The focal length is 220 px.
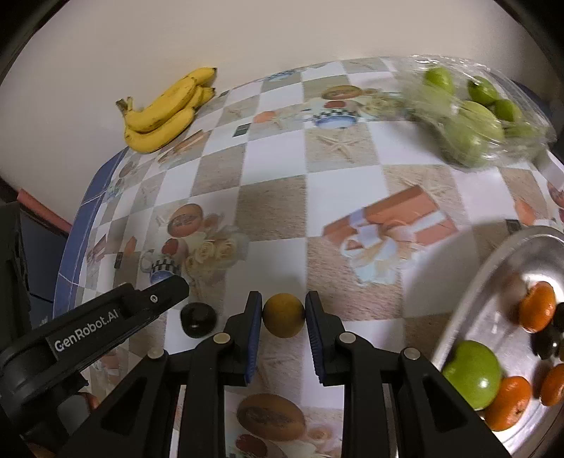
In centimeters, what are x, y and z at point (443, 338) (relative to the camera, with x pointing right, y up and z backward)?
(8.1, -4.8, -7.8)

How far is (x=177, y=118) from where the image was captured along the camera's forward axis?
0.938ft

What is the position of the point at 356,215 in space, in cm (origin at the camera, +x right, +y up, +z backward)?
(5.5, 2.0, -15.2)

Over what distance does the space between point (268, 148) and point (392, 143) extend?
124mm

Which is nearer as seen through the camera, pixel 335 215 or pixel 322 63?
pixel 335 215

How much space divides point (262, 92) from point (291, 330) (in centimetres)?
31.9

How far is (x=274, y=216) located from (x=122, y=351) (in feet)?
0.777

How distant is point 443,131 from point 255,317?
7.55 inches

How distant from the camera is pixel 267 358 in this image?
13.5cm

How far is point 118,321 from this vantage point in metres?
0.064

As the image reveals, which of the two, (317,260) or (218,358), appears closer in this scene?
(218,358)

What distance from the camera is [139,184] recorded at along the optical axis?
291 millimetres

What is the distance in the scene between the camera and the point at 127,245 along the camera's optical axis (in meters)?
0.239

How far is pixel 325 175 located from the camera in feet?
0.570

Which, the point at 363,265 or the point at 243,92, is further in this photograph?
the point at 243,92

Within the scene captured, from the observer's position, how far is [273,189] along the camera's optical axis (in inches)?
7.36

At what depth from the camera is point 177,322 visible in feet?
0.559

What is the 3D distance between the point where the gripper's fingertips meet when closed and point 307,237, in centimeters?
5.3

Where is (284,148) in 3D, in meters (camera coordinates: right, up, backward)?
(0.003, 0.093, -0.202)

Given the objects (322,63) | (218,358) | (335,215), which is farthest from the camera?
(322,63)

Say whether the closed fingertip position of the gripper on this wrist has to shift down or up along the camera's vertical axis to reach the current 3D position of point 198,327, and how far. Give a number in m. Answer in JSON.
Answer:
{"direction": "down", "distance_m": 0.025}

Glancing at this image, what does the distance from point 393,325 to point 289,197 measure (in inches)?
4.97

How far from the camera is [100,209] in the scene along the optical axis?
13.28 inches

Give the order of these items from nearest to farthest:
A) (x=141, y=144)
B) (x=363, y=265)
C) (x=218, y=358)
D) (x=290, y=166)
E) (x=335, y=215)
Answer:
(x=218, y=358), (x=363, y=265), (x=335, y=215), (x=290, y=166), (x=141, y=144)

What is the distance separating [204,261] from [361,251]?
0.129 metres

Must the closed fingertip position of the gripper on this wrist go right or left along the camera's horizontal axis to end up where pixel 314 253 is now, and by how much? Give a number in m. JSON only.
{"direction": "right", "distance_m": 0.022}

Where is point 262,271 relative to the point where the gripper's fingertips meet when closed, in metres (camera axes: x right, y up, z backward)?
(-0.015, 0.014, -0.031)
